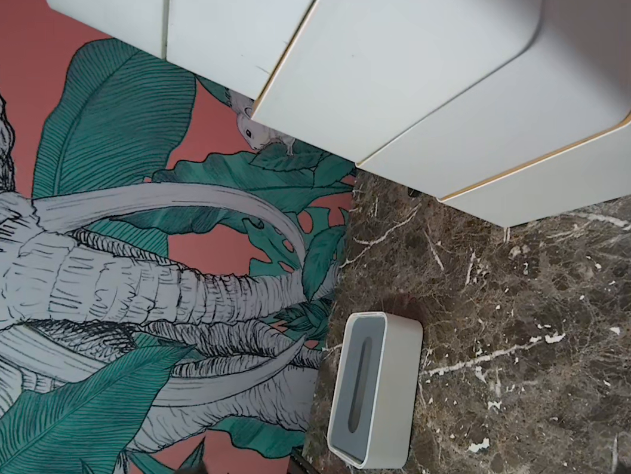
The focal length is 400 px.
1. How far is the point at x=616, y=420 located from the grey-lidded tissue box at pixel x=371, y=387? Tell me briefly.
Approximately 28.9 cm.
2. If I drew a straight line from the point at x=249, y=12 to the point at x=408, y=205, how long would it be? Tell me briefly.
Close to 47.3 cm.
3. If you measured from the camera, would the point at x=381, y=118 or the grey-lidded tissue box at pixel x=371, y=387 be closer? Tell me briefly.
Looks like the point at x=381, y=118.
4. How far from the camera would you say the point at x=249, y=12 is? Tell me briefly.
Roughly 21.4 cm from the viewpoint.
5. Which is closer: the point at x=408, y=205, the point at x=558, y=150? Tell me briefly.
Going with the point at x=558, y=150.
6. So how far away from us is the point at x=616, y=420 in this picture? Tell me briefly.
25.8 cm.
